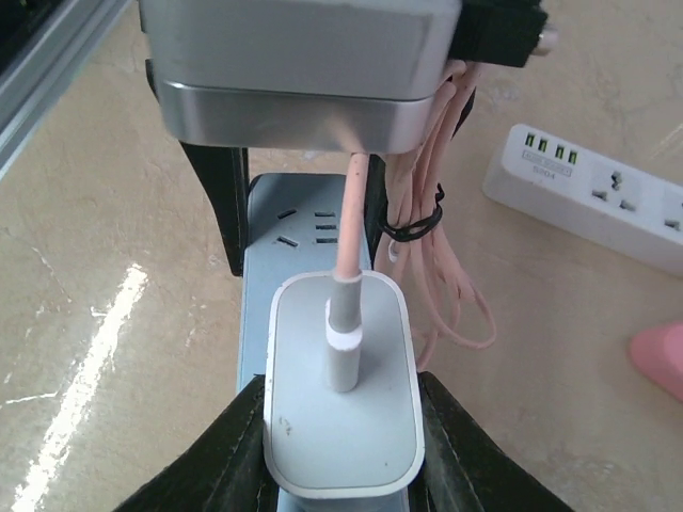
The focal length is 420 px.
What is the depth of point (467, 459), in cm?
6.0
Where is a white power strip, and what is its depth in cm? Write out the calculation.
Location: (605, 202)
Edge pixels: (580, 235), (610, 159)
Apparent span = sqrt((610 - 580)^2 + (235 - 159)^2) = 82 px
Actual span ≈ 5.7 cm
Depth = focal length * actual span / apparent span = 420 * 5.7 / 82 = 29.2 cm
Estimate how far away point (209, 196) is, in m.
0.133
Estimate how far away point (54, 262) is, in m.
0.244
